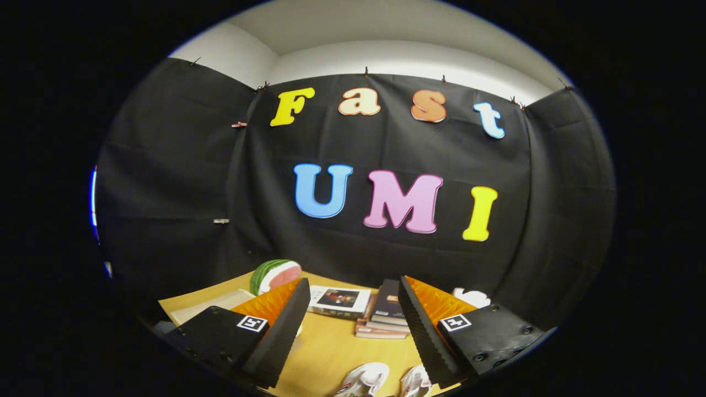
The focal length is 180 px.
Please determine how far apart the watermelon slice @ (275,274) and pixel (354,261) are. 16.7 inches
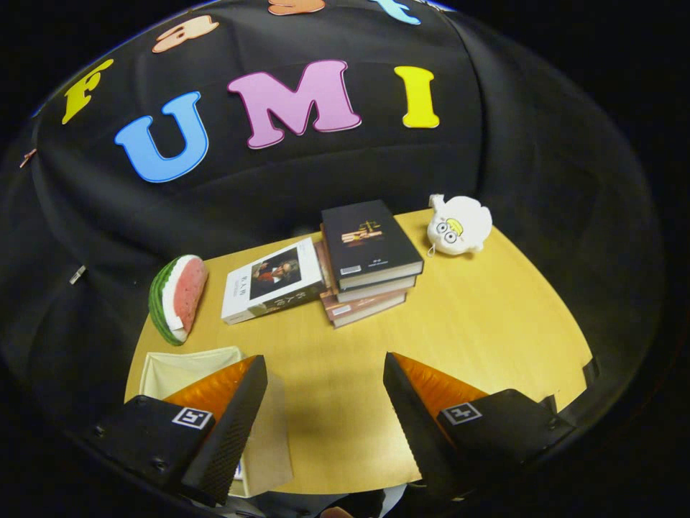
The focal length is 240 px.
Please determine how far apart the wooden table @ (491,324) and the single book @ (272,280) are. 19.0 inches
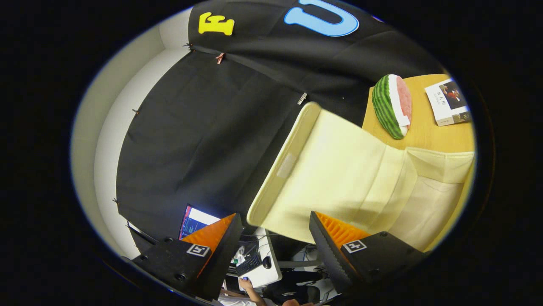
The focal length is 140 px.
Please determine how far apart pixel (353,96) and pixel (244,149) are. 31.2 inches
